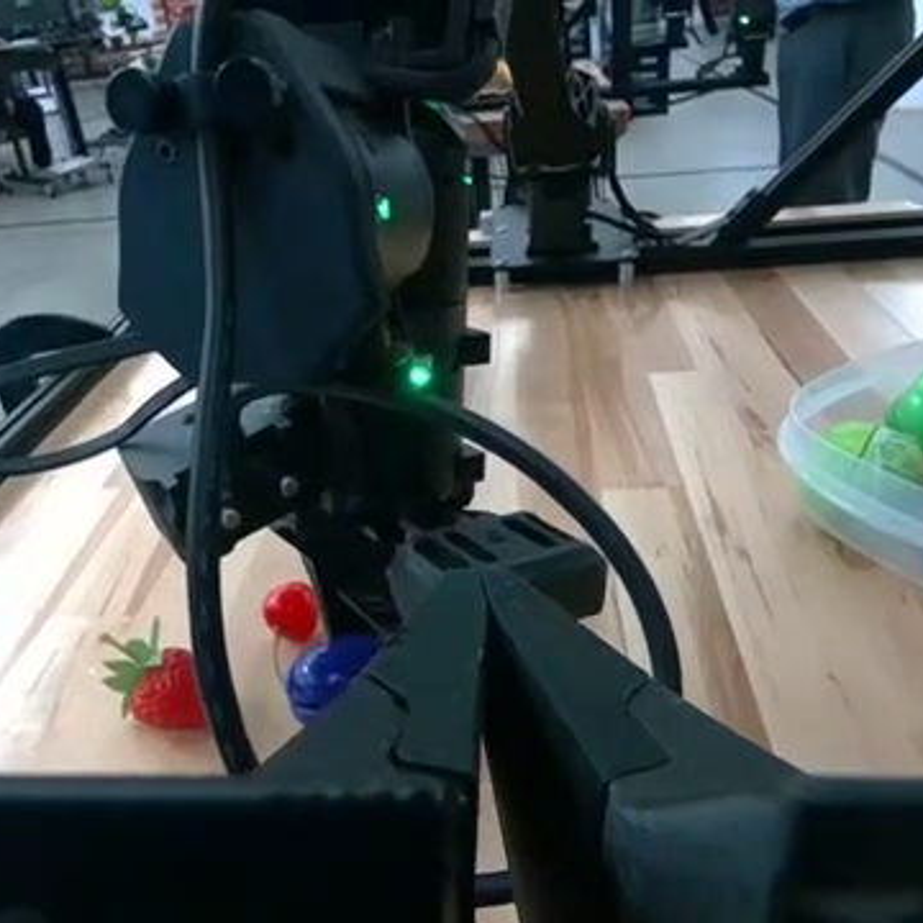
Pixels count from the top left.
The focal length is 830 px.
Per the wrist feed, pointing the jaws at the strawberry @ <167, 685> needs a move down.
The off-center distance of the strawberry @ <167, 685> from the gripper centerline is eleven centimetres left.
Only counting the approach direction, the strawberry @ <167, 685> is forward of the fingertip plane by seventeen centimetres.
